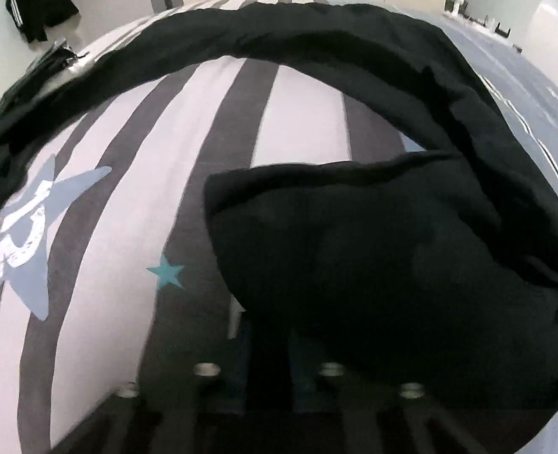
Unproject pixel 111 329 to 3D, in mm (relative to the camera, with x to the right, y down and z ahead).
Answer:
(-91, 54, 112)

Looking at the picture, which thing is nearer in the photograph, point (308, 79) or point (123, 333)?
point (123, 333)

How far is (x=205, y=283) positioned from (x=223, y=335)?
0.092ft

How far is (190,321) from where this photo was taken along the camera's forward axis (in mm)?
114

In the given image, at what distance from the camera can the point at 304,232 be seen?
0.133 metres

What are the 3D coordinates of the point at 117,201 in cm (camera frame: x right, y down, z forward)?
(-11.2, -2.0, 15.8)

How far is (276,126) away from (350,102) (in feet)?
0.236

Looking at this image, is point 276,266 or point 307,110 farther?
point 307,110

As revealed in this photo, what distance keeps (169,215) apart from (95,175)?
0.101m

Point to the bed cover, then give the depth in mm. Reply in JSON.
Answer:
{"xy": [119, 195], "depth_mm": 161}

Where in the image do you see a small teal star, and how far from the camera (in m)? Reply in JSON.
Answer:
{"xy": [167, 274], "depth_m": 0.127}

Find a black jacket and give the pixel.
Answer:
(39, 4)

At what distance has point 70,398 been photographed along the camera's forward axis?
3.46 inches

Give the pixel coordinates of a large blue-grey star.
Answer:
[39,229]

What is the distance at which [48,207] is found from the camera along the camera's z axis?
0.166 meters

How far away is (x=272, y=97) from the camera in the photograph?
0.208m

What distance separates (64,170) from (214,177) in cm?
17.8

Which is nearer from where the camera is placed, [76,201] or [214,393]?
[214,393]

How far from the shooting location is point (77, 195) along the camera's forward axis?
16.7 centimetres

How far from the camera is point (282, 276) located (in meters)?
0.123

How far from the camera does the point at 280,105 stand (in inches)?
7.83
